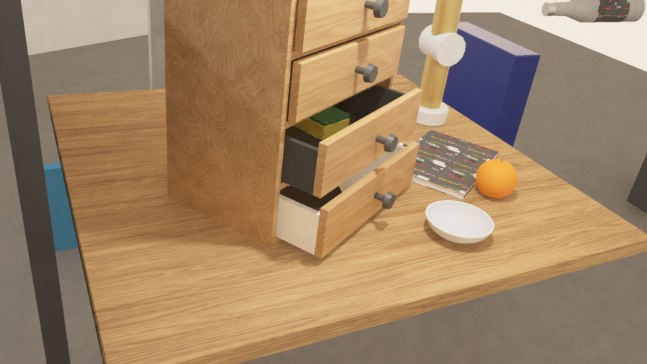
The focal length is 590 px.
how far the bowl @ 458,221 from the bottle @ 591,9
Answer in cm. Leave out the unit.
68.5
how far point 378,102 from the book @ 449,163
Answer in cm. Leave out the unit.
20.8
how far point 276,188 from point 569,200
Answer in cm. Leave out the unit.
57.0
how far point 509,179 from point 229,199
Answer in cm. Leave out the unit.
47.3
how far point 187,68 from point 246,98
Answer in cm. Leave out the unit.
10.4
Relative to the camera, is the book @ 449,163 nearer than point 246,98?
no
